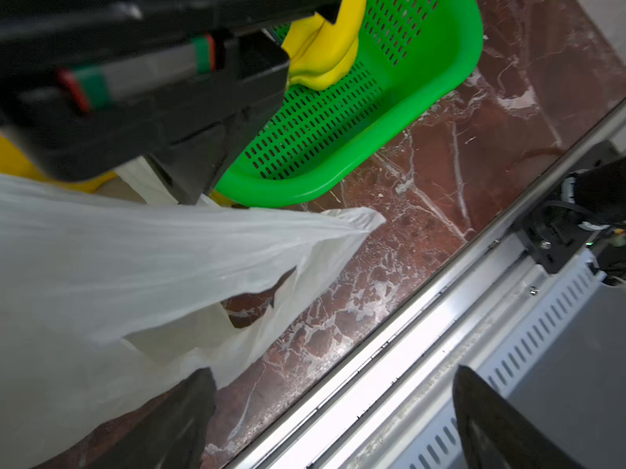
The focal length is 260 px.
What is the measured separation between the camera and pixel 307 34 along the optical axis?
0.722 ft

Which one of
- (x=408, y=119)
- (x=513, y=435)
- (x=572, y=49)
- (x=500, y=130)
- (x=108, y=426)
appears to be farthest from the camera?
(x=572, y=49)

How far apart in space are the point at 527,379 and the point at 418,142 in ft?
0.871

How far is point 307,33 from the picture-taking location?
0.219 meters

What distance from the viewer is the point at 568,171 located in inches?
12.30

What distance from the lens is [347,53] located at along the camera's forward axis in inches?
9.68

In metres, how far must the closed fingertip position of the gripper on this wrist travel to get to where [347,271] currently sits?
0.166

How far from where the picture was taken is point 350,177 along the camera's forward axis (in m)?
0.277

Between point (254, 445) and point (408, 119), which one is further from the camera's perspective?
point (254, 445)

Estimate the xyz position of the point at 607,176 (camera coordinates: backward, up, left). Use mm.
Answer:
(-256, 57, -312)

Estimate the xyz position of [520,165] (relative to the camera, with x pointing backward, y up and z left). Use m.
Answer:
(-0.310, 0.080, -0.260)

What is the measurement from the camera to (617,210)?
0.252 meters

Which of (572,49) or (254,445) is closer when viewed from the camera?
(254,445)

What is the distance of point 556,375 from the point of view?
26.6 cm

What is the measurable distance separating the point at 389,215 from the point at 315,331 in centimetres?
13.4

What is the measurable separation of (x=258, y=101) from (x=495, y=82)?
385 millimetres

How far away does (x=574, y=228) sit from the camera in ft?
0.942

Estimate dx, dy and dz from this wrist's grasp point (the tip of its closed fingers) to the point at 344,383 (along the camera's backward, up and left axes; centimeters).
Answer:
(-14.6, -7.9, -2.3)

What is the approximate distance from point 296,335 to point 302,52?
23.5 cm

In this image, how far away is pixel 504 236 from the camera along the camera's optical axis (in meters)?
0.290

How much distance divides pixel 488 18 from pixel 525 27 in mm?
62

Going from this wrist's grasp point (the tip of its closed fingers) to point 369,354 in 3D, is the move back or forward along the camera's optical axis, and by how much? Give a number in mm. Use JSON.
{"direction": "forward", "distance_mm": 153}

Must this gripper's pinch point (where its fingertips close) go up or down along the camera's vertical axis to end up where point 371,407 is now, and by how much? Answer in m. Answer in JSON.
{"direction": "down", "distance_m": 0.099}

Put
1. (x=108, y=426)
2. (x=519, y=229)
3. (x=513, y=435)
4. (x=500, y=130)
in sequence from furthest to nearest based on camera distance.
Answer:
(x=500, y=130) → (x=519, y=229) → (x=108, y=426) → (x=513, y=435)

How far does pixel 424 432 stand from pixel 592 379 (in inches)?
8.20

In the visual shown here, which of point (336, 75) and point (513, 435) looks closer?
point (513, 435)

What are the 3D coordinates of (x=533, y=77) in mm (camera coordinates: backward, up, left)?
(-338, 202, -301)
